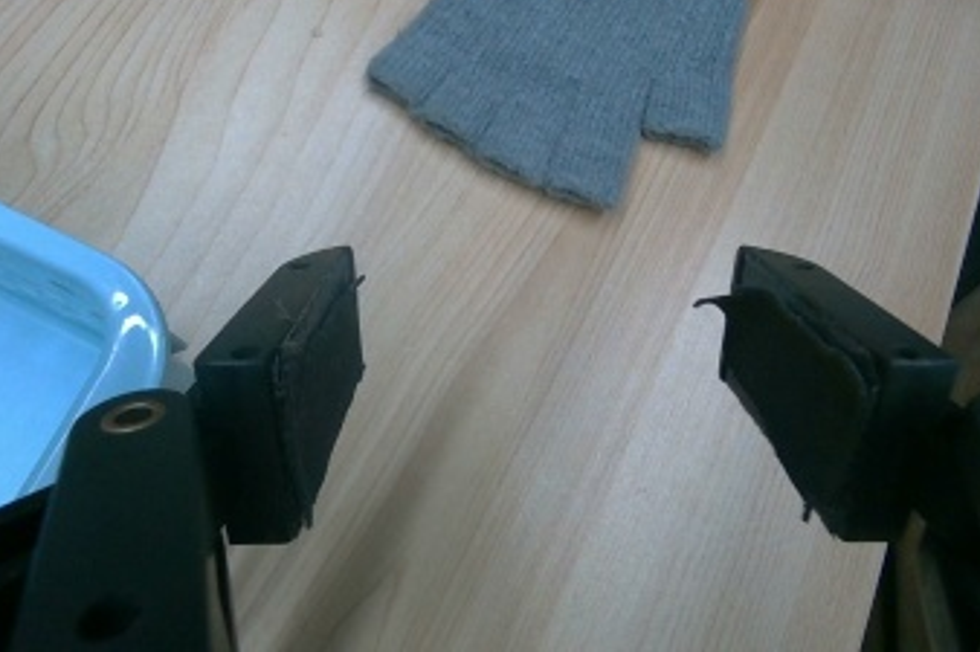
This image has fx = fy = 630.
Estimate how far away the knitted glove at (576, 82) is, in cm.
22.1
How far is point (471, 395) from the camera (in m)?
0.182
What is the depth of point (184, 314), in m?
0.178
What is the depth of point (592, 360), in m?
0.190
